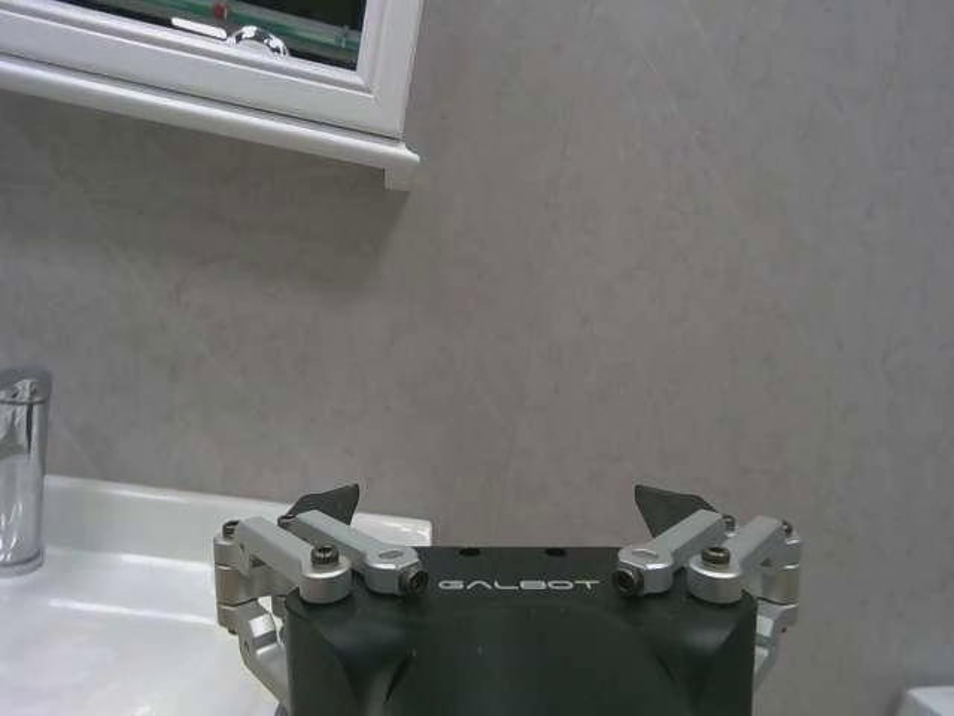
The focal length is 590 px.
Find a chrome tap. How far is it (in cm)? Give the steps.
Pixel: (24, 387)
Endpoints: (26, 367), (26, 572)
Span in the image = 572 − 367 = 205 px
Physical span ≈ 19.7 cm
Distance = focal length × physical span ÷ span in the image = 590 × 19.7 ÷ 205 = 56.7 cm
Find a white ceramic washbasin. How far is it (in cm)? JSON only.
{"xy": [111, 633], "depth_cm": 51.7}
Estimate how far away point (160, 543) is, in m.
0.611
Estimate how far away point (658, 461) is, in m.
0.720
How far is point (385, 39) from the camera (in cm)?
51.2
